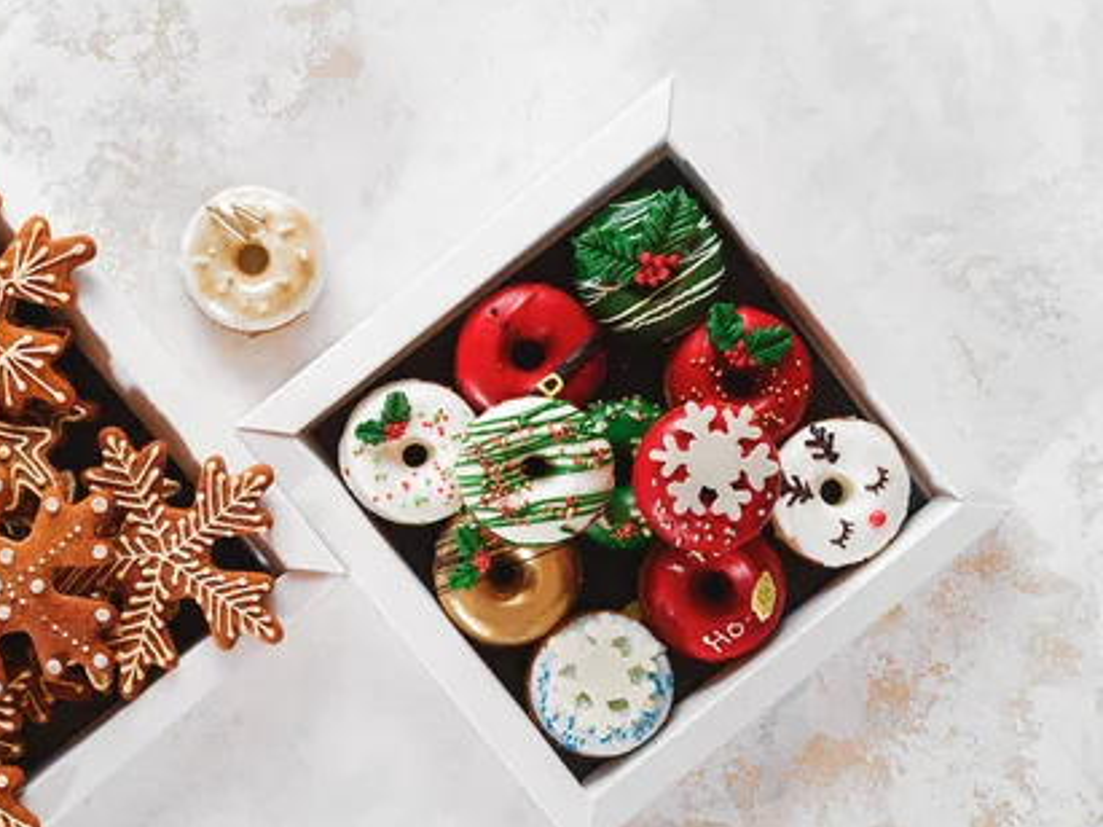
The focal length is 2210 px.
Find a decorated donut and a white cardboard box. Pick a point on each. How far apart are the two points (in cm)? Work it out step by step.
Decorated donut: at (648, 264), depth ≈ 76.0 cm
White cardboard box: at (111, 734), depth ≈ 75.7 cm
Difference in the image plane ≈ 24.5 cm
Depth difference = 76.0 - 75.7 = 0.3 cm
Straight-line distance = √(difference in the image plane² + depth difference²) = √(24.5² + 0.3²) = 24.5 cm
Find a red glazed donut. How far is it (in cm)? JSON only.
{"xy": [707, 476], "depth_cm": 73.3}
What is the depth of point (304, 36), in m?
0.863
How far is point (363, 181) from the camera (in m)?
0.863
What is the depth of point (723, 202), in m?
0.763
